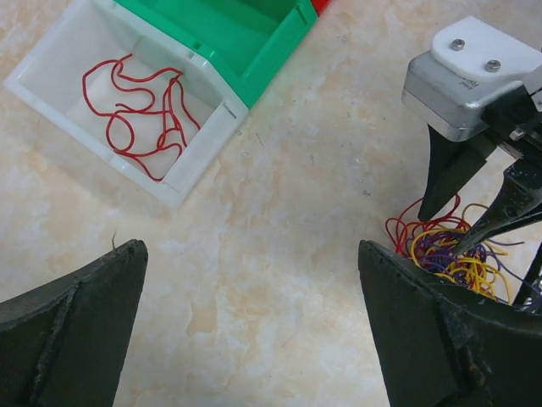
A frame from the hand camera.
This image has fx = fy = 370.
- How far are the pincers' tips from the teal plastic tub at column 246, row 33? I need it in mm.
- 323 mm
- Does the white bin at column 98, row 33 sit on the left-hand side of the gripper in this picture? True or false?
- True
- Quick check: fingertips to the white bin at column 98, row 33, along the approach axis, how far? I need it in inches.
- 11.0 in
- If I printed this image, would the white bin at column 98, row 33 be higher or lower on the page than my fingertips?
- Higher
